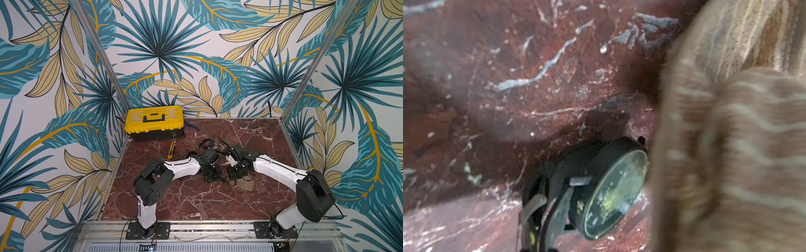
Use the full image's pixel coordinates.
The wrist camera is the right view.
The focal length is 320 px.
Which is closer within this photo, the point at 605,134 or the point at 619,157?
the point at 619,157

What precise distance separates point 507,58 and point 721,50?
0.368ft

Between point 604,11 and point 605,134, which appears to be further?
point 605,134

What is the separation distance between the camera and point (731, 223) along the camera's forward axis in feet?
0.309

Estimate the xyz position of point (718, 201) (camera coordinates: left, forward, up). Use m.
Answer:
(-0.029, 0.099, -0.018)

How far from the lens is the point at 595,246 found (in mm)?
201

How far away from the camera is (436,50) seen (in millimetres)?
67

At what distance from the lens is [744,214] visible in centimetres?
9.3

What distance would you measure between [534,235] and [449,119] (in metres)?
0.041

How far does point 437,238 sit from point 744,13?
159 millimetres

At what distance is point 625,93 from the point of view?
5.34 inches

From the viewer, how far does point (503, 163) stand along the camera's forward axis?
0.105m

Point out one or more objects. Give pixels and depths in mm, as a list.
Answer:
- dark watch (580, 192): 116 mm
- brown striped cloth (773, 192): 95 mm

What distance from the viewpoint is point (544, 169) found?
4.58 inches

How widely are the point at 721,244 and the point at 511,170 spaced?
6.5cm

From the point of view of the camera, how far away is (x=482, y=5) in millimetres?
70

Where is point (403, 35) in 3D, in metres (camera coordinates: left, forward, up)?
(0.044, 0.060, 0.018)

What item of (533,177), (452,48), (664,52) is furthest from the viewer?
(664,52)
